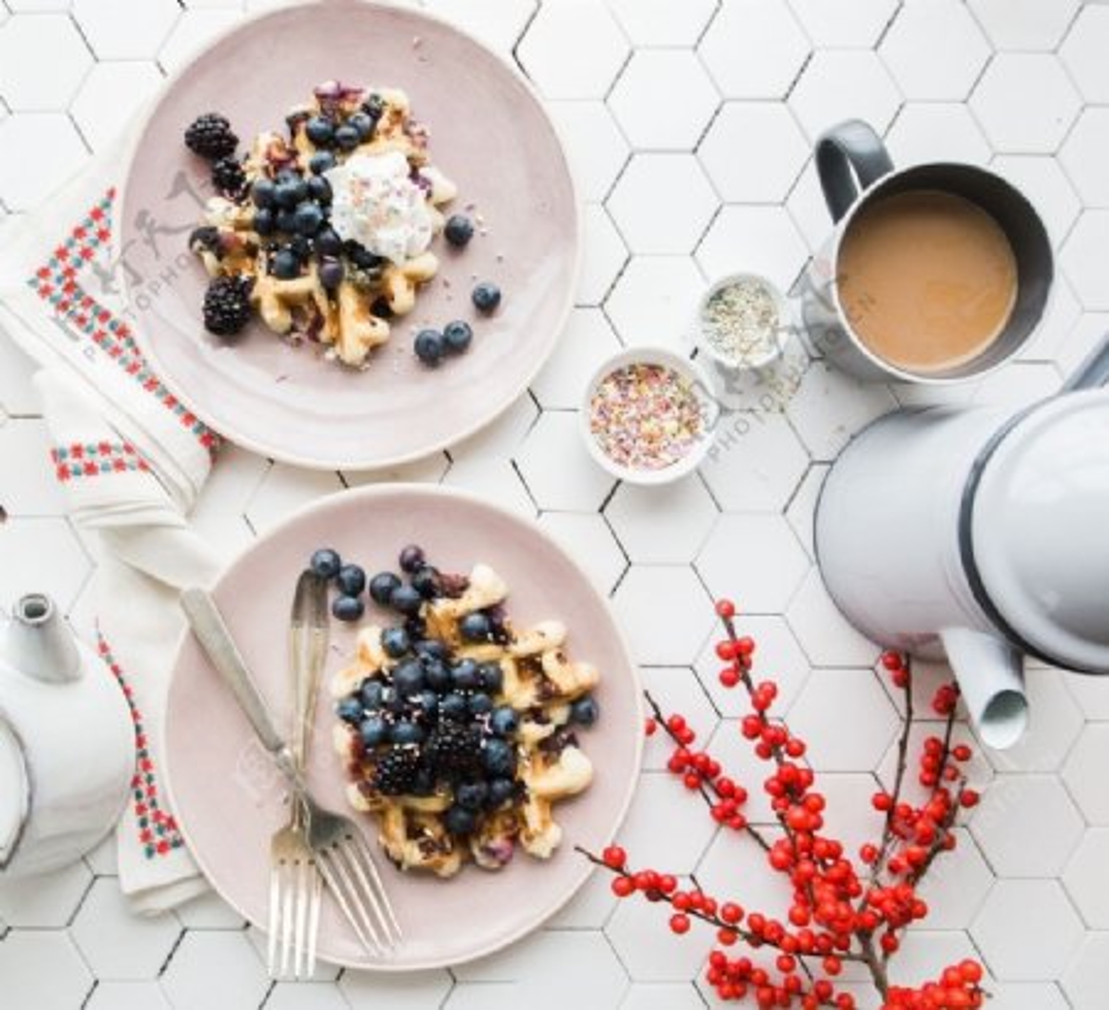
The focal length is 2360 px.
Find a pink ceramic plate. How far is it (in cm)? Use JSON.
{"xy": [255, 791], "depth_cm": 113.4}
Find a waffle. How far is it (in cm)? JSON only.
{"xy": [533, 740], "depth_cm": 112.0}
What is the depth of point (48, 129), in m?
1.156
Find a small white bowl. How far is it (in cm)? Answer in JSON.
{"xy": [698, 392], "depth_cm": 114.0}
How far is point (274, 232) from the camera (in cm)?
113.0
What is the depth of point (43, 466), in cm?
115.5
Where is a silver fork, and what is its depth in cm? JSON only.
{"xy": [292, 838], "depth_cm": 112.8}
